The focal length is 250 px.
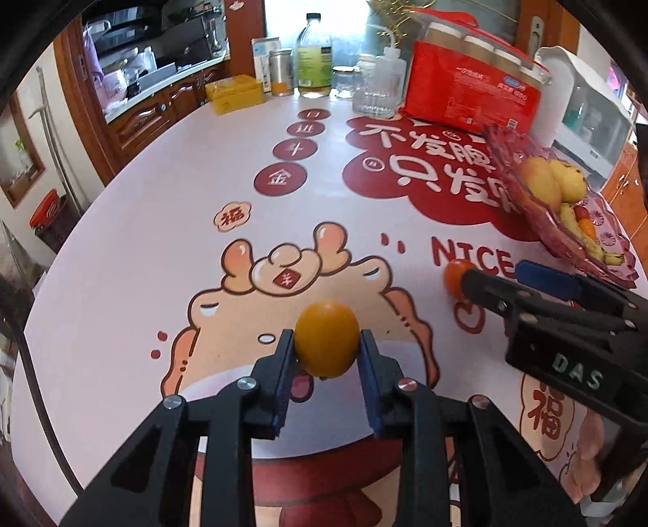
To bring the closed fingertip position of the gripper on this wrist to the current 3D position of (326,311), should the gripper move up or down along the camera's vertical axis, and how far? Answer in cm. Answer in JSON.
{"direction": "up", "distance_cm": 1.8}

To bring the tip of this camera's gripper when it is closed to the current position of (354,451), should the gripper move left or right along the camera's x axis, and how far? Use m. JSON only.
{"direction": "right", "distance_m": 0.018}

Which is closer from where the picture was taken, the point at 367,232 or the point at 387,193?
the point at 367,232

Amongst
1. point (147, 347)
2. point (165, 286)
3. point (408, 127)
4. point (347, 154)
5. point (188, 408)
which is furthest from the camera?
point (408, 127)

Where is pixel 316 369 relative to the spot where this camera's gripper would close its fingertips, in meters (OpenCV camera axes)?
(-0.002, 0.007, -0.024)

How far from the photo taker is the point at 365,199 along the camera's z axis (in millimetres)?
225

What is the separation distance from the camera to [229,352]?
14.5 cm

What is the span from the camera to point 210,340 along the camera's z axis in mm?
149

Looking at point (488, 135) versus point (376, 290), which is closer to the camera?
point (376, 290)

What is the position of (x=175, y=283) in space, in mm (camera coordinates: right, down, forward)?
(-117, 7, 173)

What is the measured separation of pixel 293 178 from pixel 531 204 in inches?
9.13

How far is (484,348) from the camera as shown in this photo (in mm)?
145

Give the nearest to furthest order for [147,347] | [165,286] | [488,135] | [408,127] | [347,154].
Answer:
1. [147,347]
2. [165,286]
3. [488,135]
4. [347,154]
5. [408,127]

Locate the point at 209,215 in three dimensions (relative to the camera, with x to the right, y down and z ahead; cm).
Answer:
(-10.7, -5.6, 21.5)

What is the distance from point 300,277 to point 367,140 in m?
0.233

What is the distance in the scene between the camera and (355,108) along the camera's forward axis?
0.359 metres

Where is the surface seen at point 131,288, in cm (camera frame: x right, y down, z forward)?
(-16.7, 1.2, 17.0)

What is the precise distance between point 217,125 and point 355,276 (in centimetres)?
37.2

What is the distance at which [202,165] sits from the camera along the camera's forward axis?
27.0 cm

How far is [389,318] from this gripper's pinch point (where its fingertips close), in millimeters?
53

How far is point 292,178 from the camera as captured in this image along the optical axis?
244 millimetres

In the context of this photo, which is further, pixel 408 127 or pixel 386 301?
pixel 408 127

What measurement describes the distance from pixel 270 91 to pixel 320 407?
1.962 ft

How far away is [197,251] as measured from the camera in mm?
191

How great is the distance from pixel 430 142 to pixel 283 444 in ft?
1.311

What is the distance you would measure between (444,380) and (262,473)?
0.124 m

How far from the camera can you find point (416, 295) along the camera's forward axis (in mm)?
169
